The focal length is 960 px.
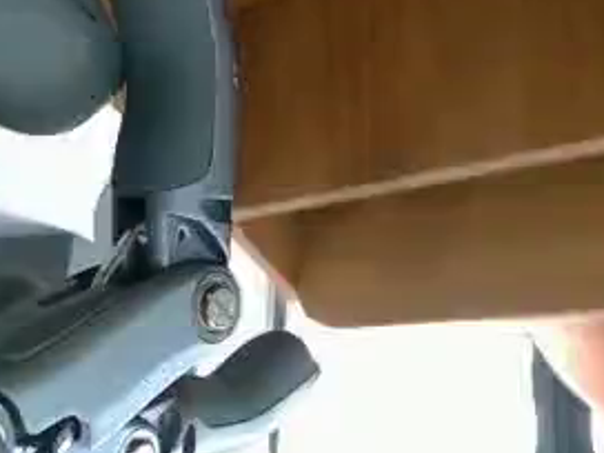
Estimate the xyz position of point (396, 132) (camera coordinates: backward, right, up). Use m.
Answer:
(-0.192, 0.018, 0.019)

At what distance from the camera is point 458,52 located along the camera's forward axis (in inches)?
7.48

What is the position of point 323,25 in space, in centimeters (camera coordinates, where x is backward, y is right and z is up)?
(-21.0, 0.4, 4.4)

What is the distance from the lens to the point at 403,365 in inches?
145.47

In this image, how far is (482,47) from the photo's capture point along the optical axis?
0.616ft

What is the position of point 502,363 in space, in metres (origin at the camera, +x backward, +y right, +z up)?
(-3.601, 0.682, -0.467)

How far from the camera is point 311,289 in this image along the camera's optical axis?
22.4 cm

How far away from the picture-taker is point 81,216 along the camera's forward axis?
315.5 cm

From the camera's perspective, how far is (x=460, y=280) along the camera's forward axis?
0.678ft

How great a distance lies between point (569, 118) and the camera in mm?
174

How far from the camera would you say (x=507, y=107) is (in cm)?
18.1

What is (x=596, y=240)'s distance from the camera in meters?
0.195
